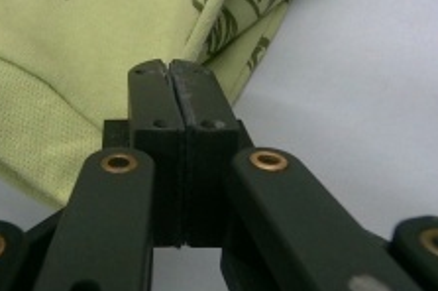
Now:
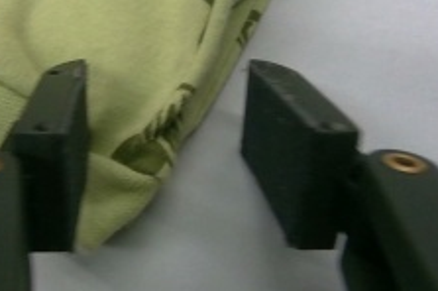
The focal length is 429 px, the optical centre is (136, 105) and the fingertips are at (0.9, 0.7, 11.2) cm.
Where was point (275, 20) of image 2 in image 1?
[283, 48]
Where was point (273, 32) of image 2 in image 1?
[280, 58]
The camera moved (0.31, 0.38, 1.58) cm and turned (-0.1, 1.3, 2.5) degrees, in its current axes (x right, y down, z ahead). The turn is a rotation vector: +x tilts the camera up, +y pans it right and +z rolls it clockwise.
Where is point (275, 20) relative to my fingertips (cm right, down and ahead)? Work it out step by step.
Same point in image 1: (283, 48)
Lens distortion: small
With the camera's turn undone = (283, 48) rotated by (0.1, -1.3, -2.5) degrees = (270, 42)
Parallax in y = 42 - 20 = 22 px
Pixels from centre = 42 - 105 = -63 px
Depth = (focal length * move down - pixels from centre * move ahead) / parallax = (429 * 0.38 - (-63) * 1.58) / 22 = (163.02 - (-99.54)) / 22 = 262.56 / 22 = 11.9 cm
Right of the camera = (x - centre x) * depth / focal length = (275 - 136) * 11.9 / 429 = 3.9 cm
Down from the camera = (y - centre y) * depth / focal length = (20 - 105) * 11.9 / 429 = -2.4 cm
From the fingertips = (right, down, depth) - fingertips = (3.9, -2.4, 11.9) - (0.9, 0.7, 11.2) = (3.0, -3.1, 0.7) cm
Would the fingertips close on that exact spot? no
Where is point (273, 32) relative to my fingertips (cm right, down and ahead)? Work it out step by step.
Same point in image 1: (280, 58)
Lens distortion: small
With the camera's turn undone = (280, 58) rotated by (0.1, -1.3, -2.5) degrees = (267, 52)
Parallax in y = 52 - 32 = 20 px
Pixels from centre = 52 - 105 = -53 px
Depth = (focal length * move down - pixels from centre * move ahead) / parallax = (429 * 0.38 - (-53) * 1.58) / 20 = (163.02 - (-83.74)) / 20 = 246.76 / 20 = 12.3 cm
Right of the camera = (x - centre x) * depth / focal length = (273 - 136) * 12.3 / 429 = 3.9 cm
Down from the camera = (y - centre y) * depth / focal length = (32 - 105) * 12.3 / 429 = -2.1 cm
From the fingertips = (right, down, depth) - fingertips = (3.9, -2.1, 12.3) - (0.9, 0.7, 11.2) = (3.0, -2.8, 1.1) cm
Would the fingertips close on that exact spot? no
